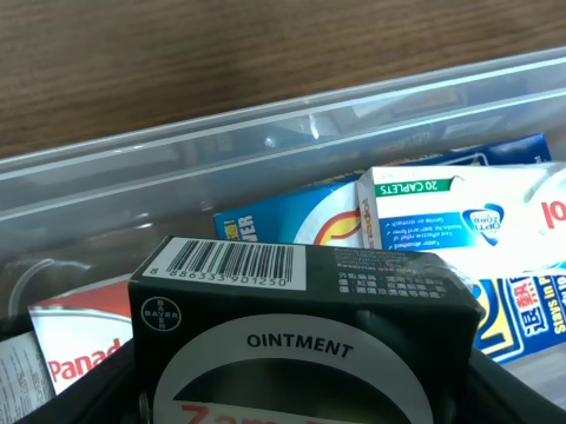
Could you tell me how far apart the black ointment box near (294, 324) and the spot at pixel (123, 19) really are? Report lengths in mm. Around 208 mm, point to point.
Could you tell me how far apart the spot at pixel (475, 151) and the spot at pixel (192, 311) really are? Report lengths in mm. Around 176 mm, point to point.
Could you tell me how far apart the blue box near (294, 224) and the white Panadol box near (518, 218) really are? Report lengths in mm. Around 93 mm, point to point.
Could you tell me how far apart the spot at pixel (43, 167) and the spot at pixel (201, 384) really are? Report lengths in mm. Around 73 mm, point to point.
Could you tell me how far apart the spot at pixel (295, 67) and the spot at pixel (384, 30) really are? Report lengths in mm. Around 61 mm, point to point.
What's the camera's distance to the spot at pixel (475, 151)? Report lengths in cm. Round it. Somewhere near 19 cm.
